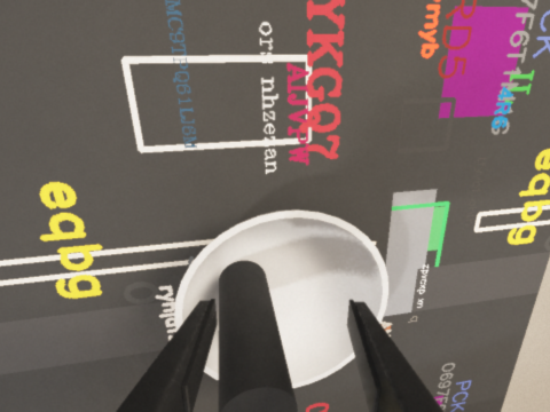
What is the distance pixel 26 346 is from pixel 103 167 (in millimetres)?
102

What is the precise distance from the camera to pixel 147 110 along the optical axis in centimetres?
13.5

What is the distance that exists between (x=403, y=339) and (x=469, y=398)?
92 mm

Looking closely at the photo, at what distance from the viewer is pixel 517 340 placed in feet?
0.735

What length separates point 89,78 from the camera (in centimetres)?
12.8

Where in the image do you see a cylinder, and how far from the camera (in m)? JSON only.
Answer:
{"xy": [250, 345], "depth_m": 0.109}

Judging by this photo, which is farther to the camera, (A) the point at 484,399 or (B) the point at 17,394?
(A) the point at 484,399

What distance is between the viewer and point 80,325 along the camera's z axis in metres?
0.166

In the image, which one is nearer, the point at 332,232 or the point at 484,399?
the point at 332,232

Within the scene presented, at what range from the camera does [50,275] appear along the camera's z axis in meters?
0.154

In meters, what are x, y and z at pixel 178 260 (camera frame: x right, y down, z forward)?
(-0.047, 0.027, 0.161)

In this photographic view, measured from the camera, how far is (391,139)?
0.511 ft

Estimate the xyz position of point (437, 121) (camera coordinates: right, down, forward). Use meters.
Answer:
(0.079, -0.041, 0.156)

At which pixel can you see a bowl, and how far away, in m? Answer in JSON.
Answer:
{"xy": [298, 283], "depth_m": 0.172}

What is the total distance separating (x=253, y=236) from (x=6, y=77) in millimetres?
113

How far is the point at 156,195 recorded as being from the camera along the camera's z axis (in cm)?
14.8

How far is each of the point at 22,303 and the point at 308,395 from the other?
0.168 metres

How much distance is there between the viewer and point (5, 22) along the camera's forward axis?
118mm

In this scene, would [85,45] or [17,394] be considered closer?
[85,45]
